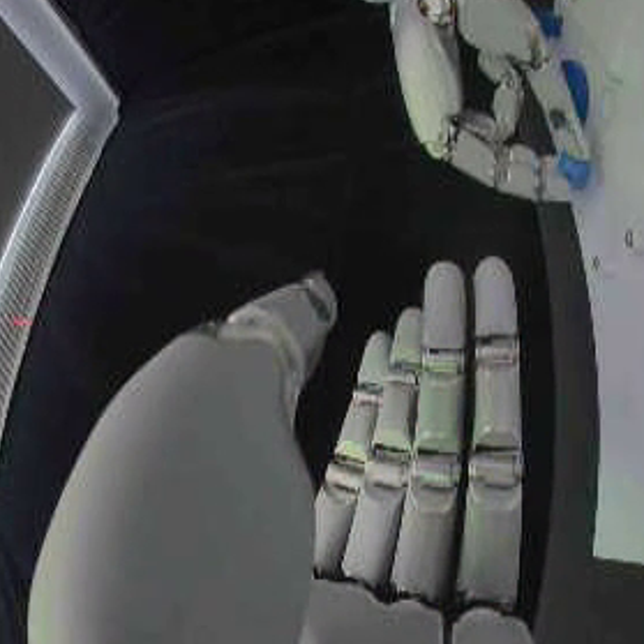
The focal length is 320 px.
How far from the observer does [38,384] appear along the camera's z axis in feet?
2.501

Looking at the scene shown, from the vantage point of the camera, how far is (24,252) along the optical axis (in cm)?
89.8

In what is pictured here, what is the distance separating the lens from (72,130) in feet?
3.684

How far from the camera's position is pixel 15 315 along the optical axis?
840mm

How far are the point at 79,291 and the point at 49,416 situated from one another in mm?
346

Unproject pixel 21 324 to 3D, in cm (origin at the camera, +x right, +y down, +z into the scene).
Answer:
(-113.3, -5.2, 85.7)

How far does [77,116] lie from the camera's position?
3.759 ft

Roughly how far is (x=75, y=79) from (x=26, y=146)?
1.401 ft

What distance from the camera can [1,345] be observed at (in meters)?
0.782

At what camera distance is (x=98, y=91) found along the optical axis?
1.246 meters

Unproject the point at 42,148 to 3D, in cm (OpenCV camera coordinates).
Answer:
(-119.8, -70.1, 100.0)

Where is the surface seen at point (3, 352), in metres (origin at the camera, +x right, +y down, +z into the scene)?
(-1.174, 0.026, 0.785)

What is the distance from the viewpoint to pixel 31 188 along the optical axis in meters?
0.944

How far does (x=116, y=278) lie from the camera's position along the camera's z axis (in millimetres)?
808
